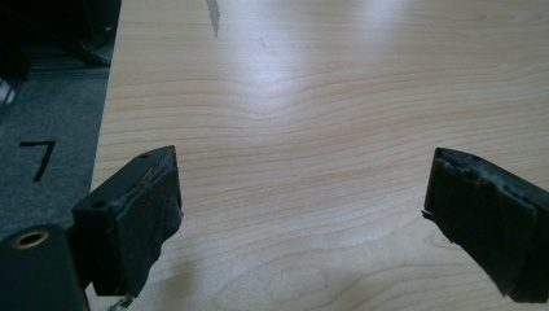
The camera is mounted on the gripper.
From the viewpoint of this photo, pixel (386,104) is 185mm away.
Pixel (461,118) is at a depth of 186mm.
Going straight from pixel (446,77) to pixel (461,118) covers 50mm.
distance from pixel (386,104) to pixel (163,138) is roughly 139mm
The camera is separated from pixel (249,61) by 197mm.
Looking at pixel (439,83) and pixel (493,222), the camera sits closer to pixel (493,222).
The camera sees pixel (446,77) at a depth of 219mm.
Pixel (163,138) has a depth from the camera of 144mm.
